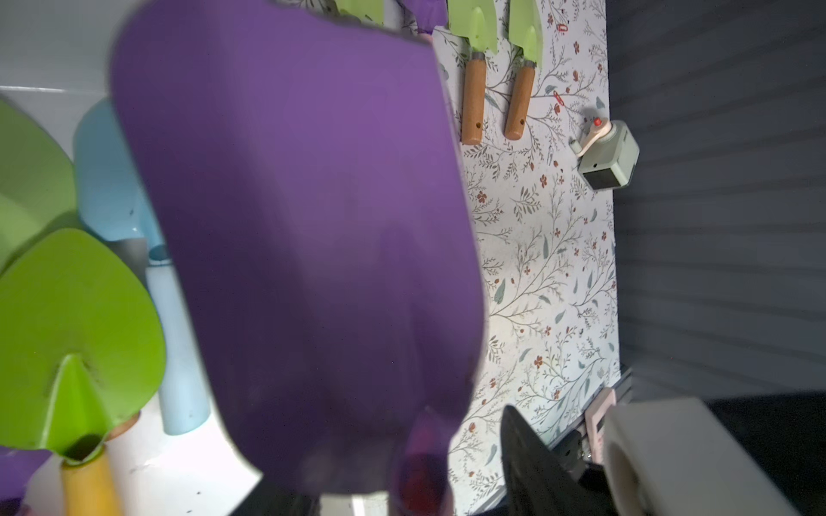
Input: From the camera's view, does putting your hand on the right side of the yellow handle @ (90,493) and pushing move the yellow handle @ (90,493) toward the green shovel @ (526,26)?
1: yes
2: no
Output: 2
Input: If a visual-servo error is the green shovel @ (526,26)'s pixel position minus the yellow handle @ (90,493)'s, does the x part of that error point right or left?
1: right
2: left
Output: 1
